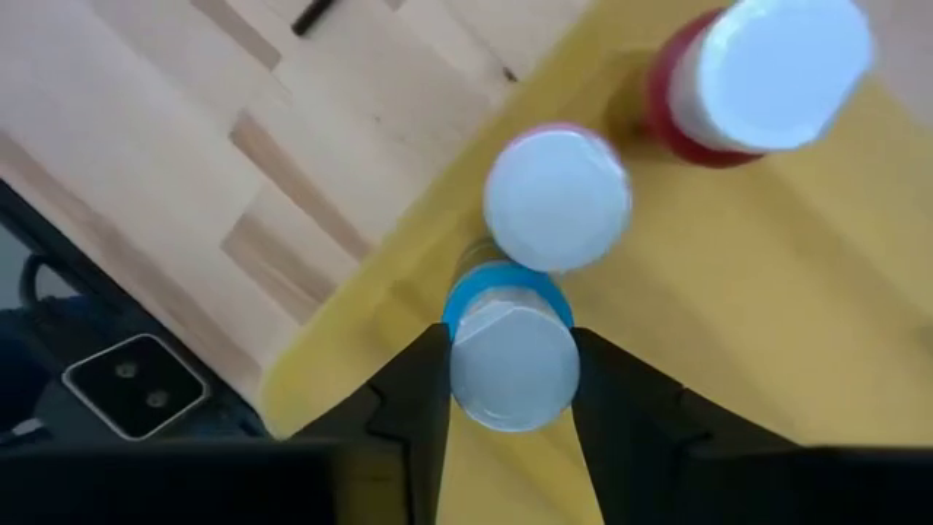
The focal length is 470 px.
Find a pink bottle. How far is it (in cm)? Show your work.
Position in the image: (556, 197)
Edge pixels: (491, 233), (619, 164)
Size in pixels = √((619 − 491)² + (233 − 164)²) = 145 px
Real size ≈ 2.6 cm
Depth = focal length × real size ÷ size in pixels = 470 × 2.6 ÷ 145 = 8.4 cm
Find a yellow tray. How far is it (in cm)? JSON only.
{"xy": [817, 336], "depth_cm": 18.1}
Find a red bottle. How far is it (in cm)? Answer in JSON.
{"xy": [758, 80], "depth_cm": 7.7}
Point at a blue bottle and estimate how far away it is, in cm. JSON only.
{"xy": [509, 350], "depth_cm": 9.2}
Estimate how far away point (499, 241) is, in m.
0.09
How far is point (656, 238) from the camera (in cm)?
18.3
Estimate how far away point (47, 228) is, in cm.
23.0
